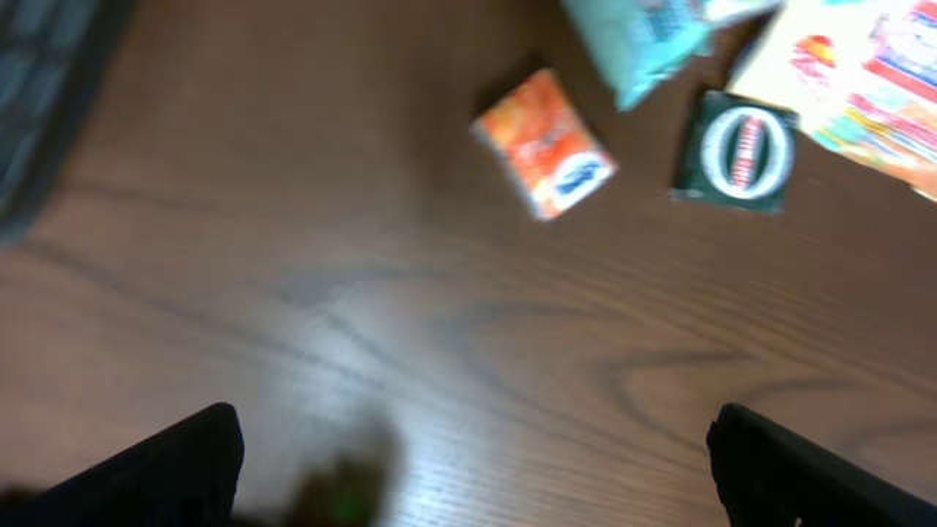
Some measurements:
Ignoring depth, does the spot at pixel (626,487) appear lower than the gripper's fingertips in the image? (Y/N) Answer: Y
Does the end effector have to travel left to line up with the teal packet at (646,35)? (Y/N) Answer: N
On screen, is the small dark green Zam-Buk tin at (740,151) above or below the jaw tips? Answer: above
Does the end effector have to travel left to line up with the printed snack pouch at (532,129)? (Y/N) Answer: N
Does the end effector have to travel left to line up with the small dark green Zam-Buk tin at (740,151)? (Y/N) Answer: N
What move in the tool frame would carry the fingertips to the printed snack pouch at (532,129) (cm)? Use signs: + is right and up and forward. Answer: [3.4, 2.2, 20.5]
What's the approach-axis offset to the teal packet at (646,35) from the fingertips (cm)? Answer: 23.0
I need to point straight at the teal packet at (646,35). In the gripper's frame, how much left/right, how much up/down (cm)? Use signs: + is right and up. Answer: [10.0, 7.1]
